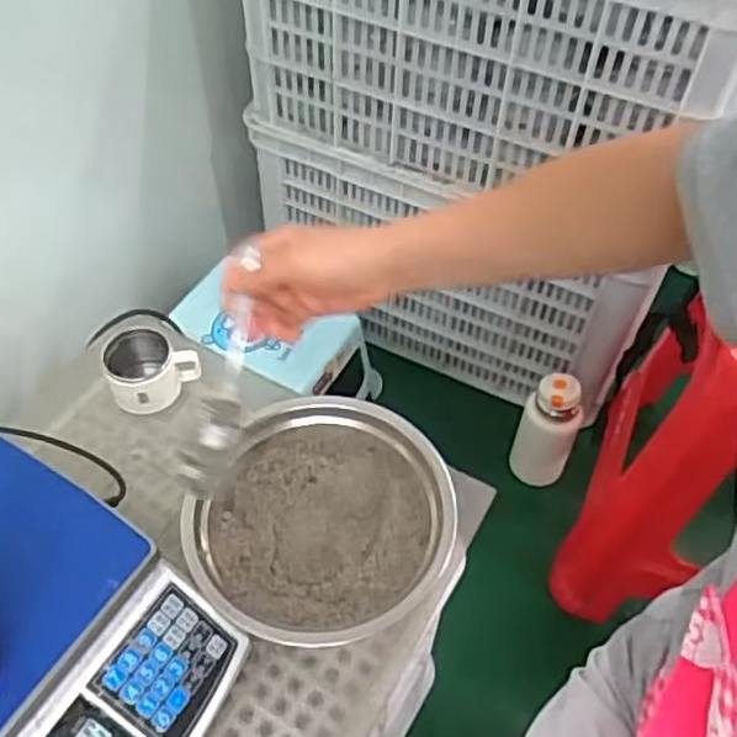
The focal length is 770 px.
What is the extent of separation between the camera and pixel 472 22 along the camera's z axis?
83.5 centimetres

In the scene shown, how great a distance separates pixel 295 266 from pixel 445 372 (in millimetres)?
747

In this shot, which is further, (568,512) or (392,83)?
(568,512)

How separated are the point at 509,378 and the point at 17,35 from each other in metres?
0.840

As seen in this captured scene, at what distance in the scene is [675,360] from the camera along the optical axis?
0.979 m

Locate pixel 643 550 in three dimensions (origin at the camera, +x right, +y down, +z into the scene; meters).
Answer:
(0.319, 0.211, 0.889)

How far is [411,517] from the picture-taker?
2.230 ft

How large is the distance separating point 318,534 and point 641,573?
447mm

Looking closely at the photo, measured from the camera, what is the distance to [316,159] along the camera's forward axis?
104.3 cm

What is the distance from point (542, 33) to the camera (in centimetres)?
80.6

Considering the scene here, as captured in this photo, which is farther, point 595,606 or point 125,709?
point 595,606

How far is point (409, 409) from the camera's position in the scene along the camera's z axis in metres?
1.214

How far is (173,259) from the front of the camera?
128.5 cm

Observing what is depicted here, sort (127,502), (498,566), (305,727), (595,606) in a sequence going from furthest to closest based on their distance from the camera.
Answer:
(498,566), (595,606), (127,502), (305,727)

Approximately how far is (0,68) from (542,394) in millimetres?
850

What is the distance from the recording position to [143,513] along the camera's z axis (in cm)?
71.2

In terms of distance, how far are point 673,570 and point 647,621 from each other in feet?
1.400

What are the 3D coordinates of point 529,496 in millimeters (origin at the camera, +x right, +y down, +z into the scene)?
(240, 190, 1145)

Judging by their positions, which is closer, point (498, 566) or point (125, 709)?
point (125, 709)

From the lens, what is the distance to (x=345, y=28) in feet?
2.943

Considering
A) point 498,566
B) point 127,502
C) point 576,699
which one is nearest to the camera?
point 576,699

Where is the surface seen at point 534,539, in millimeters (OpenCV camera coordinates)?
(244, 252, 1132)

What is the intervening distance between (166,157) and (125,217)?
14.0 centimetres
